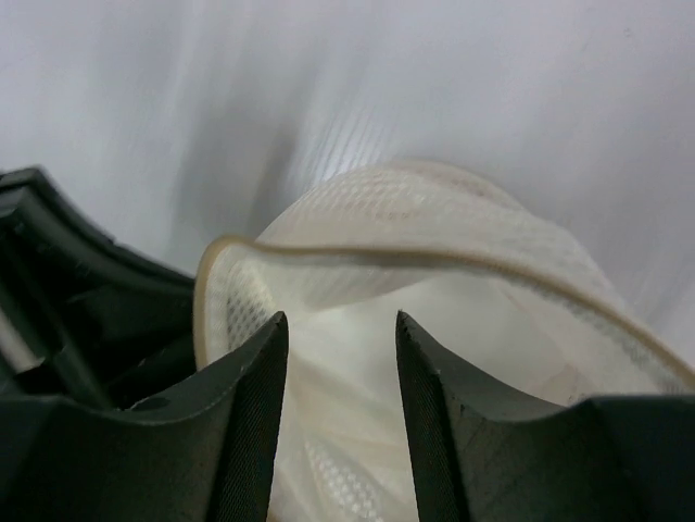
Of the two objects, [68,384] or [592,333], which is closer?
[68,384]

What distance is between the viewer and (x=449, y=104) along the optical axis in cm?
21.1

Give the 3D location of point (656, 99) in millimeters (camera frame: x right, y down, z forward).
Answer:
(139, -73, 188)

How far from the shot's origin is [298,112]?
231mm

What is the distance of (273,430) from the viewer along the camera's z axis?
4.44 inches

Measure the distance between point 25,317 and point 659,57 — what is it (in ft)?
0.888

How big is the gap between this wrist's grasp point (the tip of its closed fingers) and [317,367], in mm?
84

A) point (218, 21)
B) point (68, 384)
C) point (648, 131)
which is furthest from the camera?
point (218, 21)

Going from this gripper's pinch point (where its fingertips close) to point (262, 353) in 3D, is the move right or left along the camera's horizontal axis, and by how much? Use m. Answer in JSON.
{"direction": "left", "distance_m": 0.019}

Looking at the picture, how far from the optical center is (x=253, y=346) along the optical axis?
11.2cm

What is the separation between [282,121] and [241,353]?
0.163 m

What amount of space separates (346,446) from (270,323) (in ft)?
0.386

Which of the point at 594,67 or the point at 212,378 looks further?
the point at 594,67

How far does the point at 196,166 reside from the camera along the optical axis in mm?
253

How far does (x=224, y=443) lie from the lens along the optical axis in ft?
0.230

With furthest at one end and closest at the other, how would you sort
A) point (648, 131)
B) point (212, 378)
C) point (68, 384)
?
point (648, 131)
point (68, 384)
point (212, 378)

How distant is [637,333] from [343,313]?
0.462ft

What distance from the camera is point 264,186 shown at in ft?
0.798

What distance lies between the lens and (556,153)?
0.202 metres

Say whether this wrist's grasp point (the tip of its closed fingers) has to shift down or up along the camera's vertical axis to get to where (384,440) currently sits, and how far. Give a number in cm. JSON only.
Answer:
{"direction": "down", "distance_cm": 7.3}

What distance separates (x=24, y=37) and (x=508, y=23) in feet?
0.962

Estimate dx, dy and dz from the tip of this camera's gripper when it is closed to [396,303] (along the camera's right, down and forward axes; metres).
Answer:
(0.029, 0.002, 0.078)

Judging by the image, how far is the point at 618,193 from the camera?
19.8 centimetres

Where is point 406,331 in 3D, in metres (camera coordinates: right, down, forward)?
(0.018, 0.020, 0.124)

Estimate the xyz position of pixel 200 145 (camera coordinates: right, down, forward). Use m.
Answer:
(-0.086, -0.069, 0.250)

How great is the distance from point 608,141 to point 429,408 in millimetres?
174
